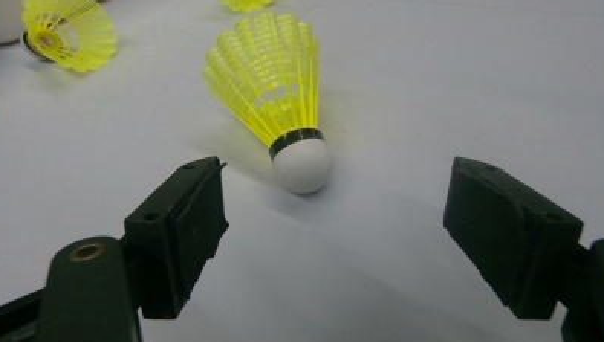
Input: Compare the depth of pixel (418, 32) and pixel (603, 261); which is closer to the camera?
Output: Looks like pixel (603, 261).
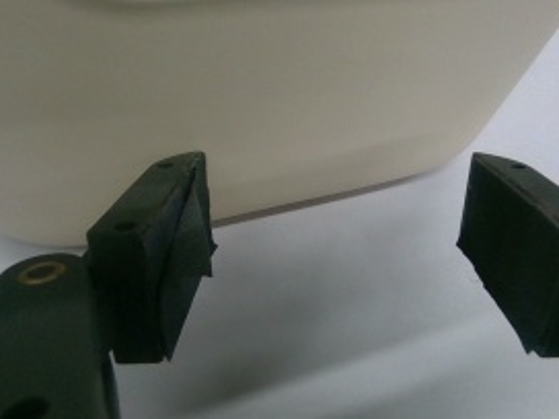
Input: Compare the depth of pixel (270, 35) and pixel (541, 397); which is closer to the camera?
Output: Looks like pixel (270, 35).
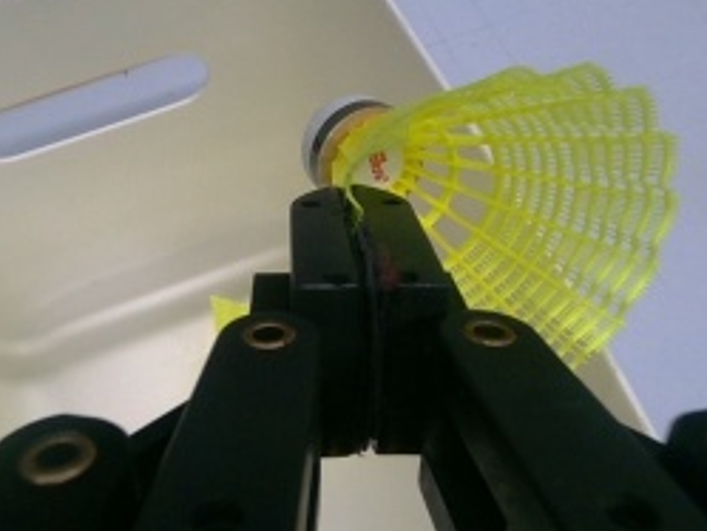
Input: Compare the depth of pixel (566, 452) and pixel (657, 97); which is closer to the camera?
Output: Looks like pixel (566, 452).
